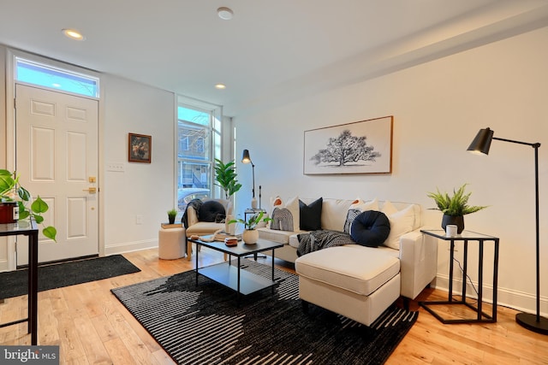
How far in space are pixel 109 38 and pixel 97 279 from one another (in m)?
2.54

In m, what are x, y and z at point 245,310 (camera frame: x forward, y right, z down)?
(2.09, -0.23, 1.04)

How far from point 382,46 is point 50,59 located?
395 centimetres

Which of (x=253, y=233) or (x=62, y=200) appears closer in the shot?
(x=253, y=233)

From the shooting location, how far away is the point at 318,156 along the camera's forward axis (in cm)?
368

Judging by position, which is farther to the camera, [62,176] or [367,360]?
[62,176]

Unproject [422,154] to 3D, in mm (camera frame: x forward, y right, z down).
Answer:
(2787, 1610, -306)

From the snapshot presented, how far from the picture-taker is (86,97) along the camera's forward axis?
3.47 meters

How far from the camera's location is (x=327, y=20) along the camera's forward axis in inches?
91.4

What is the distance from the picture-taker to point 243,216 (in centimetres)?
473

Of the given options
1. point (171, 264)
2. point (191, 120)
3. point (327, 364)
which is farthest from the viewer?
point (191, 120)

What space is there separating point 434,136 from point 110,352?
3.29 meters

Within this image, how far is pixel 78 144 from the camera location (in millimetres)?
3420

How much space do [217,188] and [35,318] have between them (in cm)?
367

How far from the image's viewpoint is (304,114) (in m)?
3.90

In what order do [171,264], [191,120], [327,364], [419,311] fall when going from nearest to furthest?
[327,364], [419,311], [171,264], [191,120]

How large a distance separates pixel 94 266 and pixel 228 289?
189 cm

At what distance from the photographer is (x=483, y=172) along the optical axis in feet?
7.94

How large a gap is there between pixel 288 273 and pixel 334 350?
4.63 feet

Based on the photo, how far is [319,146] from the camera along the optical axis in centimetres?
368

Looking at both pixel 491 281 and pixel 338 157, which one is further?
pixel 338 157

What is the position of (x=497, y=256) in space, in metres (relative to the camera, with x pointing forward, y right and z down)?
(1.96, 1.70, 0.56)

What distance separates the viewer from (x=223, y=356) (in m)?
1.54
